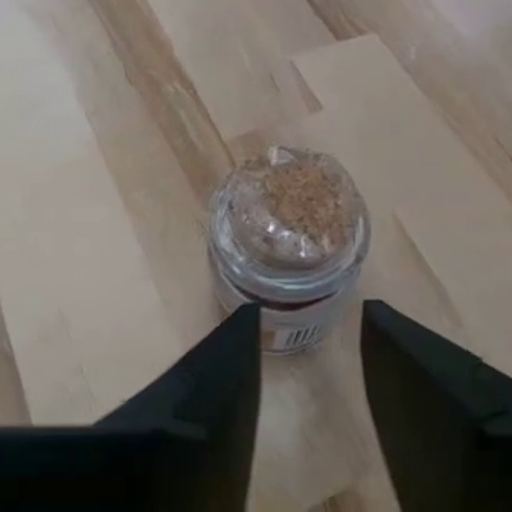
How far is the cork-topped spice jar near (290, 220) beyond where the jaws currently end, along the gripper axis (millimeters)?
That'd be 7mm.
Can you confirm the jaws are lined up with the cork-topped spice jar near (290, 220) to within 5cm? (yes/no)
Yes
